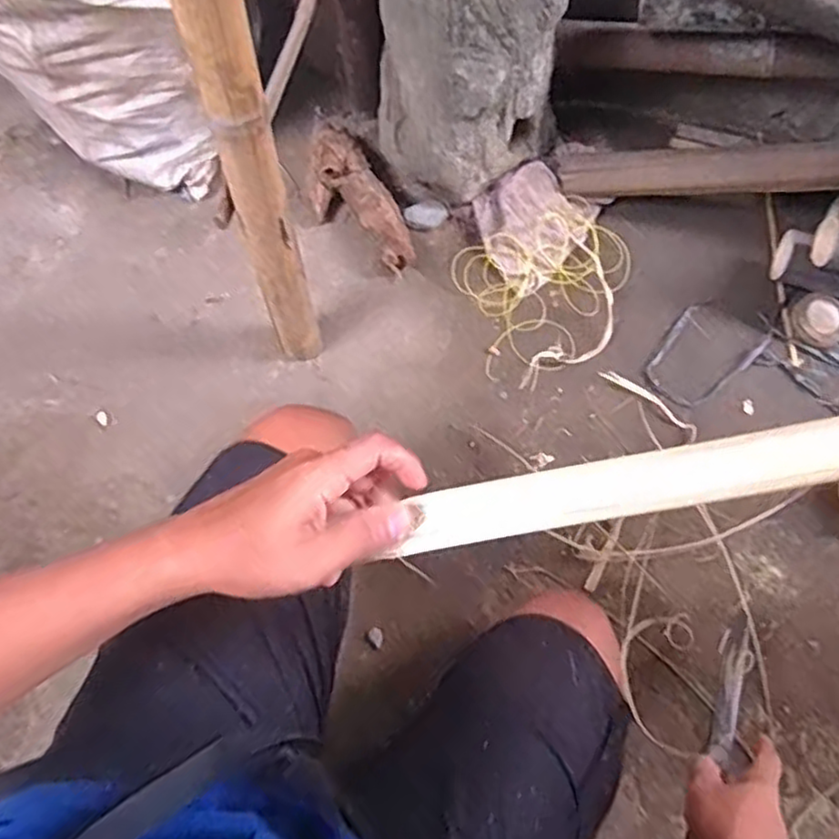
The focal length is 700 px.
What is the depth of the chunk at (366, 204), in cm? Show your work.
Edge pixels: (316, 129), (407, 267)
Physical size ≈ 24.5 cm
Apparent size = √((407 - 316)² + (267 - 129)²) = 165 px
Distance = focal length × physical size / apparent size = 700 × 24.5 / 165 = 103.9 cm
